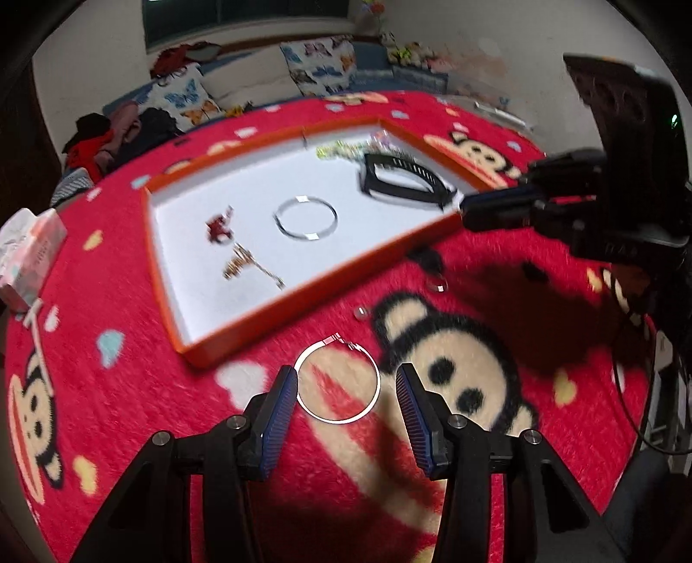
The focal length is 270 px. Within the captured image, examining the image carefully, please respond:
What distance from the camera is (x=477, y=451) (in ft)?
0.204

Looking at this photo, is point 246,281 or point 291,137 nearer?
point 246,281

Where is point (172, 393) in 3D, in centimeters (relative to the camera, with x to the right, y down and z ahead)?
(-10.7, 5.7, 13.1)

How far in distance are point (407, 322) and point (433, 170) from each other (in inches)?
8.24

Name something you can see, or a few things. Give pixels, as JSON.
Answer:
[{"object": "thin silver hoop", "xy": [337, 419]}]

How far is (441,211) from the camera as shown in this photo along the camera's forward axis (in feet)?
0.772

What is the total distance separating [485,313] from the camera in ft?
0.582

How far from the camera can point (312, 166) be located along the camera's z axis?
25.3cm

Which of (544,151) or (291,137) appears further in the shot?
(544,151)

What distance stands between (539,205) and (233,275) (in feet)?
0.650

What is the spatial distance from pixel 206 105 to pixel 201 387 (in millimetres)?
1653

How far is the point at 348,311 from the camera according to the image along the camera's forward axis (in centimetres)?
17.0

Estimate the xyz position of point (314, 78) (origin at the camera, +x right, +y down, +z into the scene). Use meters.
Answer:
(-0.215, -1.488, 1.301)

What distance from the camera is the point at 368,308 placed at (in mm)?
172

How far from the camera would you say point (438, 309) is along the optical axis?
17.6cm

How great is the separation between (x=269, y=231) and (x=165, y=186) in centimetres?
13.0

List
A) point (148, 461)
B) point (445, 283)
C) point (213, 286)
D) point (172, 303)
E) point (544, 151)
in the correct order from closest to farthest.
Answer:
point (148, 461) → point (172, 303) → point (213, 286) → point (445, 283) → point (544, 151)

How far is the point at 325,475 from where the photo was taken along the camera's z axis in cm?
11.8
